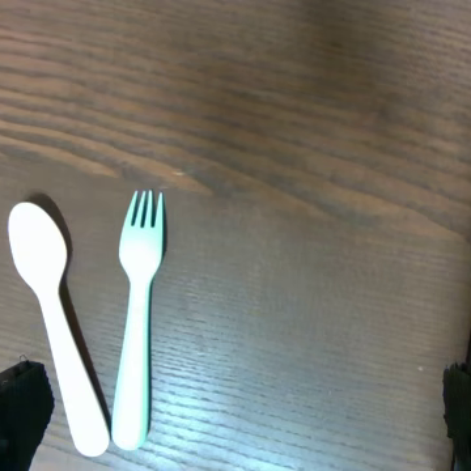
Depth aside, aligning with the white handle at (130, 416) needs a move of 69 mm to the left and 142 mm down.
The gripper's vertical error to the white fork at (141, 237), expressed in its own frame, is 42 mm down.
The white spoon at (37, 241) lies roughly 209 mm from the fingertips.
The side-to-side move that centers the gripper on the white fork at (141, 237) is 61 mm to the left.
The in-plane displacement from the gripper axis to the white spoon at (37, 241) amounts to 126 mm to the left and 45 mm down.
